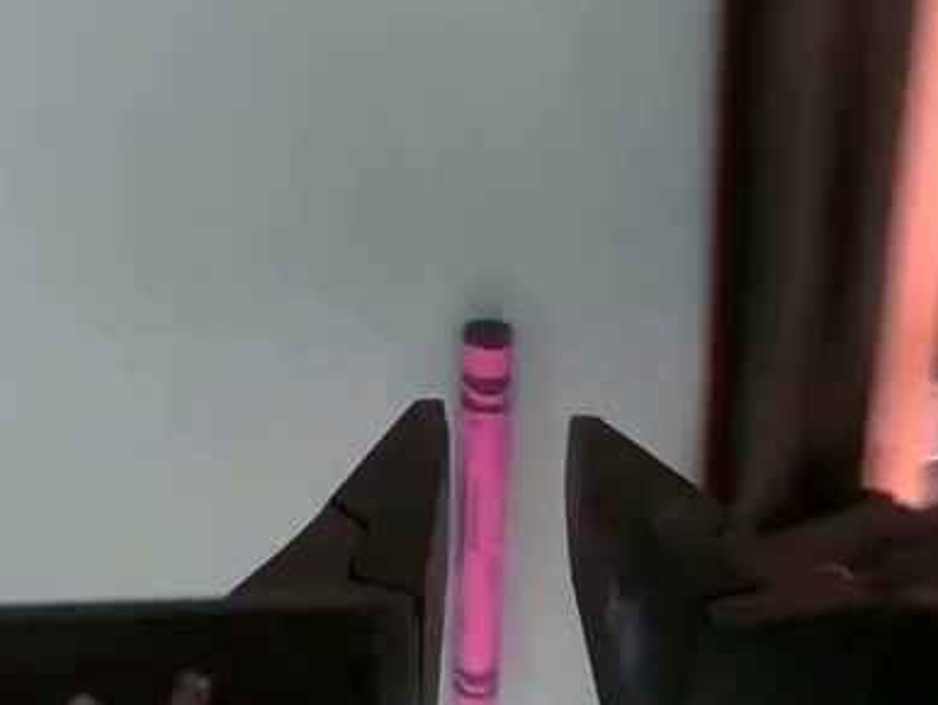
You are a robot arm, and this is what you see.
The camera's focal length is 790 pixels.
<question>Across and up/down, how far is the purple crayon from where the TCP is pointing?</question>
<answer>0.002 m to the left, then 0.005 m up.</answer>
